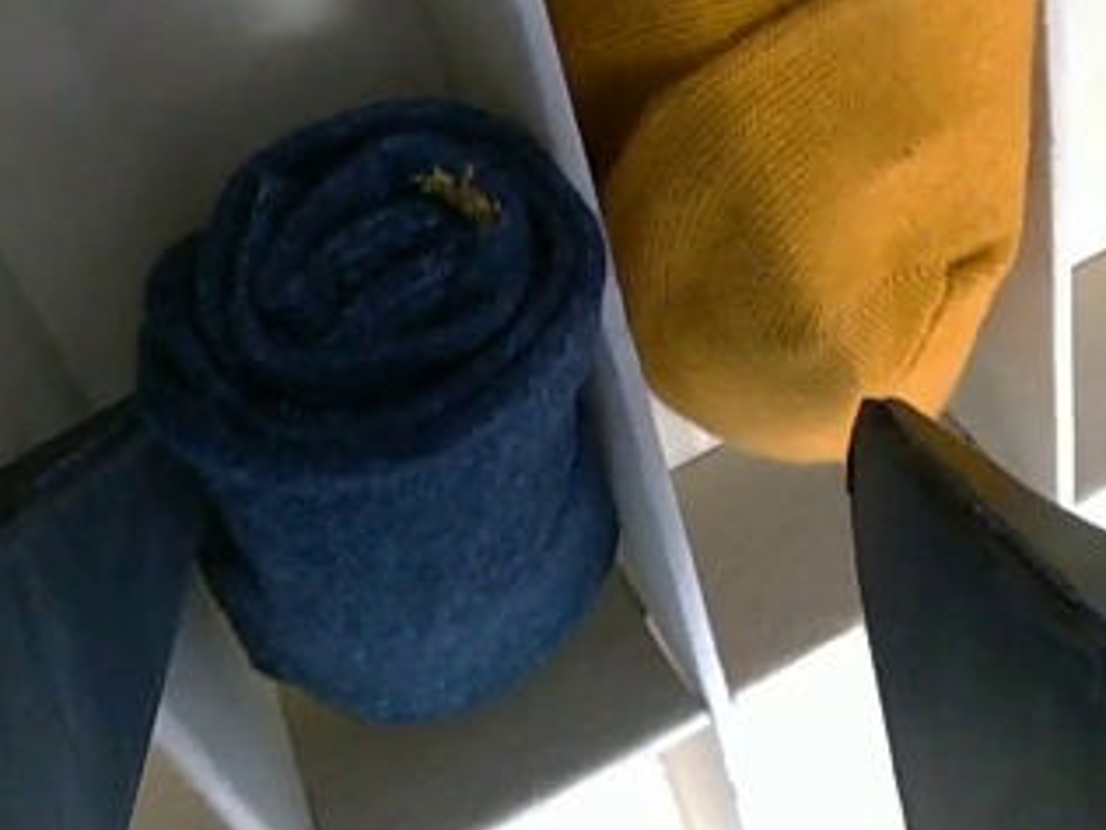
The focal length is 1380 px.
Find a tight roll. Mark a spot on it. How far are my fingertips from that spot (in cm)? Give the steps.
Where the fingertips would meet: at (524, 421), depth ≈ 14.9 cm
Tight roll: at (369, 334), depth ≈ 12.9 cm
Ahead = object depth − fingertip depth = 12.9 − 14.9 = -2.0 cm
Right of the fingertips ≈ -1.4 cm
Down from the fingertips ≈ -1.0 cm
Total distance = √(ahead² + right² + down²) = √((-2.0)² + (-1.4)² + (-1.0)²) = 2.6 cm
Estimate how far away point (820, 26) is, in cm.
13.4
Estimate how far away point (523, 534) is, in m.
0.15
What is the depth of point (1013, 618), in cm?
9.3
